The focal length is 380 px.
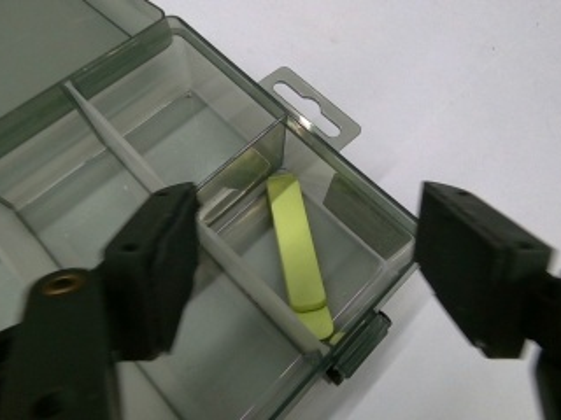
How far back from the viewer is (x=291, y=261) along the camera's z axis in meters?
0.14

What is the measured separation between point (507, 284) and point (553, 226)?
0.414 ft

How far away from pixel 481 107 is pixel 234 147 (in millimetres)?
124

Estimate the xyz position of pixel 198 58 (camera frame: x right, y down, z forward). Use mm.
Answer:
(-33, -61, 153)

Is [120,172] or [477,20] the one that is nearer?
[120,172]

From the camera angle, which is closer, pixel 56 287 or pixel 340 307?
pixel 56 287

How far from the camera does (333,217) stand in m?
0.16

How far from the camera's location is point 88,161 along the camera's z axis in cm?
16.6

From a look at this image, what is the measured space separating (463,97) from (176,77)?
0.14 m

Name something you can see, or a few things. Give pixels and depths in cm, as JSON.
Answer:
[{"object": "dark latch", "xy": [358, 345], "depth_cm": 11.3}, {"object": "yellow-green strip", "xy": [297, 251], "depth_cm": 14.5}]

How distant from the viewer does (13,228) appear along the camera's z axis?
139 mm

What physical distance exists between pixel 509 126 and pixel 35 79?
0.754ft

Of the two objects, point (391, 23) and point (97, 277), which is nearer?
point (97, 277)

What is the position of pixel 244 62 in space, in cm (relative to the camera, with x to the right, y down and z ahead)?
(-1.8, -7.5, 19.1)

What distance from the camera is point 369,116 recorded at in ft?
0.60

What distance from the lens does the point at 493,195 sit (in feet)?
0.56

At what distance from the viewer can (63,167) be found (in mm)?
165

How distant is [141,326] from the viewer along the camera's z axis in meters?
0.07
